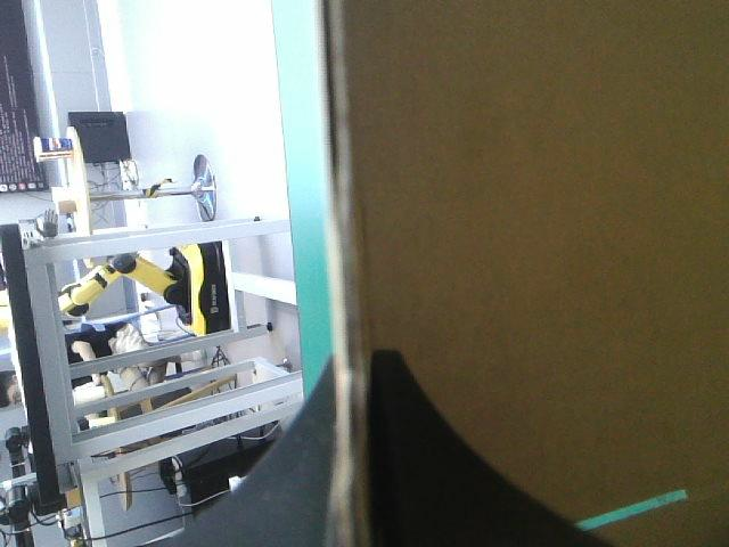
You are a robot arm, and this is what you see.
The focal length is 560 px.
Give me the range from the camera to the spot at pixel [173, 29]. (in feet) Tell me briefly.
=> Somewhere near 11.8 feet.
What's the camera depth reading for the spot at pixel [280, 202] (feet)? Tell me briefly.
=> It's roughly 8.7 feet from the lens.
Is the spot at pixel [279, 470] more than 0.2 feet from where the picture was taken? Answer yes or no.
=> Yes
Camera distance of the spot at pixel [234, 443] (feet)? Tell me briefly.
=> About 7.7 feet from the camera.
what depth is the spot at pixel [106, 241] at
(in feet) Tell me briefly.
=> Looks like 6.5 feet.
